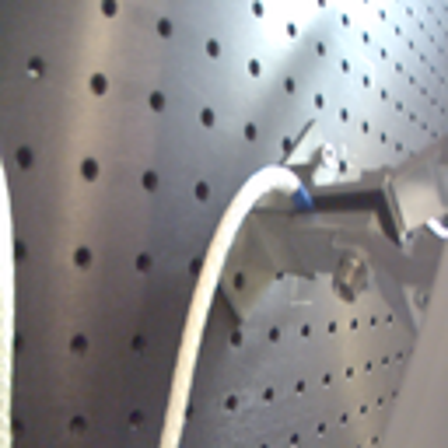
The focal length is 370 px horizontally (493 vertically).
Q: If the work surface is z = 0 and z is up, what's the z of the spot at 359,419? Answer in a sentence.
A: Measured up from the work surface, the spot at 359,419 is at 0 inches.
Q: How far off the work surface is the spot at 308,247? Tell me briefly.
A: The spot at 308,247 is 2 inches above the work surface.
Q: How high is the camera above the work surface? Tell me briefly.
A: The camera is 5 inches above the work surface.
